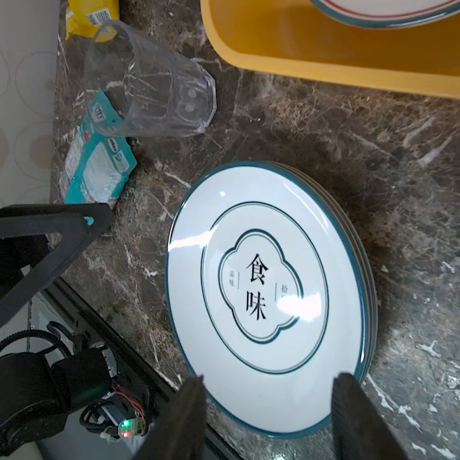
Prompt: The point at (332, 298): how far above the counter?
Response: 1.8 cm.

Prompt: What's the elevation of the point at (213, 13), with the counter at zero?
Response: 7.1 cm.

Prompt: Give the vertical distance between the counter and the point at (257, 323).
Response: 1.9 cm.

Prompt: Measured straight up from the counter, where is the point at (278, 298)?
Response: 1.9 cm.

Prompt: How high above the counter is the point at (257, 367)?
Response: 2.0 cm.

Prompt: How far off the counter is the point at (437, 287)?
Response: 0.0 cm.

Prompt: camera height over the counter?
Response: 22.7 cm.

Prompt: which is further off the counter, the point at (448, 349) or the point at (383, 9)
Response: The point at (383, 9).

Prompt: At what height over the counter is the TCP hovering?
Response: 15.4 cm.

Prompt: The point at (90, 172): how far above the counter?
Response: 2.5 cm.

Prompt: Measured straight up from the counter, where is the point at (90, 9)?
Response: 2.9 cm.

